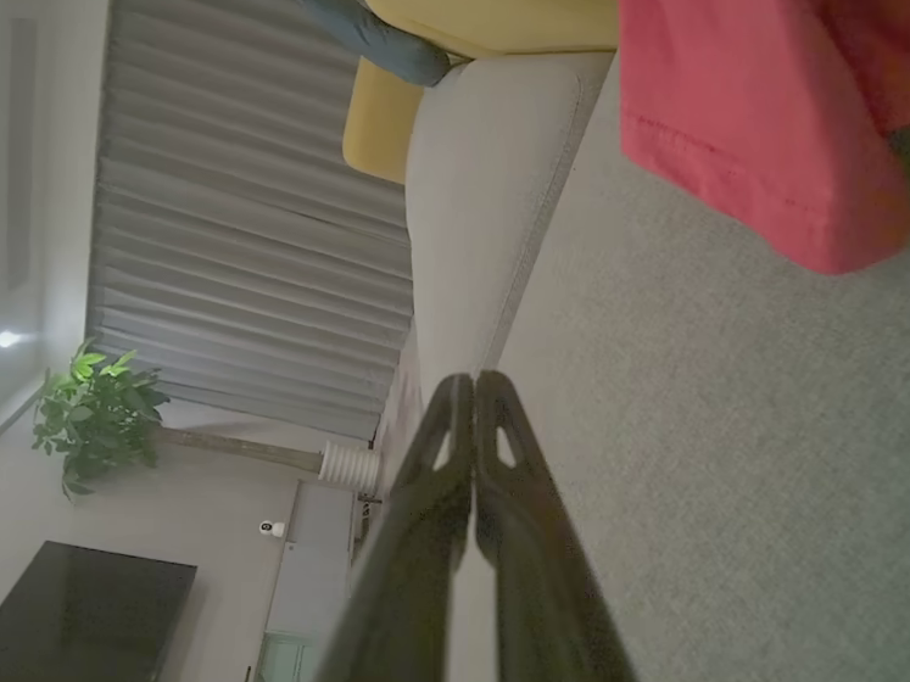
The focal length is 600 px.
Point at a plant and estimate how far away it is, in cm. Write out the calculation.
Position in the image: (102, 401)
Endpoints: (86, 494), (110, 362)
Size in the image = sqrt((110 - 86)^2 + (494 - 362)^2) = 134 px
Physical size ≈ 75.2 cm
Depth = focal length * physical size / size in the image = 600 * 75.2 / 134 = 336.7 cm
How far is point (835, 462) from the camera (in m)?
0.16
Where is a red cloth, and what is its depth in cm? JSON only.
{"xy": [794, 50], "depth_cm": 12.0}
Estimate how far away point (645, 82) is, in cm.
22.4
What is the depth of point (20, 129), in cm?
324.5
